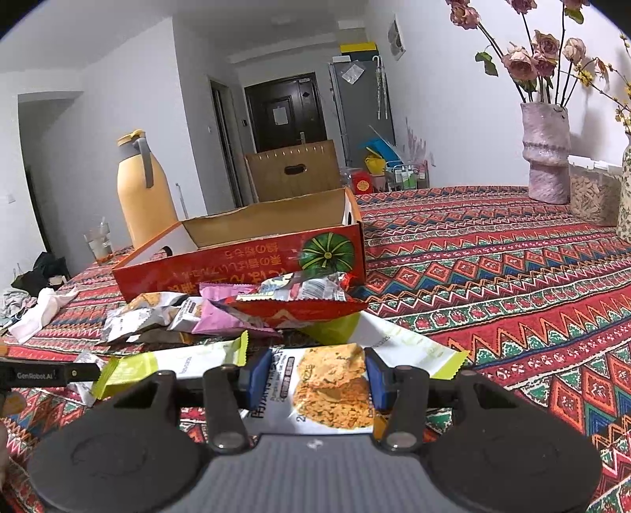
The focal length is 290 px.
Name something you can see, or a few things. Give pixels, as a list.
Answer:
- jar [592, 195]

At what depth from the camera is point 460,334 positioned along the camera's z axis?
0.703 ft

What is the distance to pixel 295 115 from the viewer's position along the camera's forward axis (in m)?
4.161

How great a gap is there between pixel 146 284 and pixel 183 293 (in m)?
0.060

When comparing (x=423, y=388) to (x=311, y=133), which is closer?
(x=423, y=388)

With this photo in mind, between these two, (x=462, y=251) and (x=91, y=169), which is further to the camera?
(x=91, y=169)

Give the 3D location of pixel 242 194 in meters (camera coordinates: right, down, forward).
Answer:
(-1.027, -1.251, 3.836)

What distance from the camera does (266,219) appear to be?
0.508 m

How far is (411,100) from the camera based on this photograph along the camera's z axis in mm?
1824

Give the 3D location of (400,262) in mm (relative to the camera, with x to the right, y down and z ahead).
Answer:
(103, -28, 349)

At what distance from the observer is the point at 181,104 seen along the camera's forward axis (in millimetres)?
2206

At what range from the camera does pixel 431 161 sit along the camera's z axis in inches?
68.73

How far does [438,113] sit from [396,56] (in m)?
0.953

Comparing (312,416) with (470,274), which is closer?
(312,416)

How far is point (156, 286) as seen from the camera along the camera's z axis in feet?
1.069

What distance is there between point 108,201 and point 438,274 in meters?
3.567

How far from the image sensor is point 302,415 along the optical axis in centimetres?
9.8

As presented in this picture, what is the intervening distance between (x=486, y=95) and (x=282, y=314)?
121.1cm
